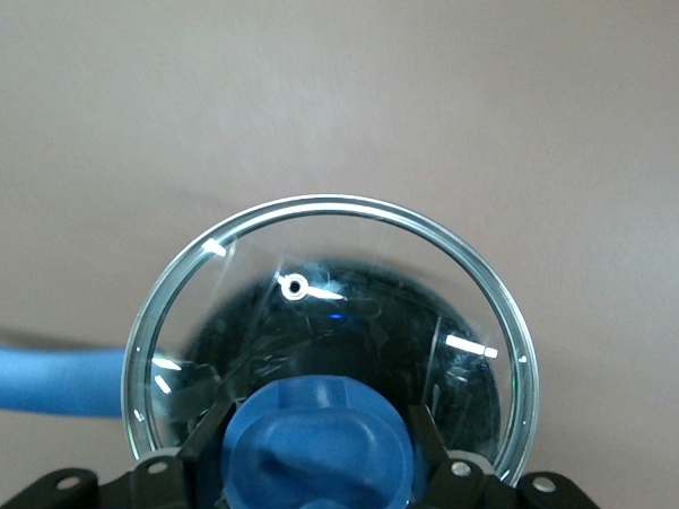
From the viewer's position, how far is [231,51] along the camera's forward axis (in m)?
0.291

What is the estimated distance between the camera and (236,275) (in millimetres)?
184

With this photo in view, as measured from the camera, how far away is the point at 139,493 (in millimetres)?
98

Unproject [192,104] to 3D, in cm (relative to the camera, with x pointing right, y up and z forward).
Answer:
(-9.8, 10.0, 29.4)

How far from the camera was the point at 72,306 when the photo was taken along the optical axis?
1.000 feet

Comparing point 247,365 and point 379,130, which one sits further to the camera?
point 379,130

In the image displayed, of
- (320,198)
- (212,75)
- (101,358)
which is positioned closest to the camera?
(320,198)

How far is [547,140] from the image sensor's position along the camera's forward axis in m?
0.296

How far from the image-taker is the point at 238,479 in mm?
128

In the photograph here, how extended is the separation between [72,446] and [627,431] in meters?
0.401

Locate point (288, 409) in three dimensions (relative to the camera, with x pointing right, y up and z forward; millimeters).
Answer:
(-15, -46, 130)

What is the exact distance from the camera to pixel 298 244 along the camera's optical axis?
21.5cm

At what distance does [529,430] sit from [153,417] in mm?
157

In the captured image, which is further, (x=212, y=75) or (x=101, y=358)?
(x=212, y=75)

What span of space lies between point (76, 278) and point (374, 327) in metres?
0.233

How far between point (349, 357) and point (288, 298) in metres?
0.035

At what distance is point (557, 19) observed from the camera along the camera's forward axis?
0.947 feet
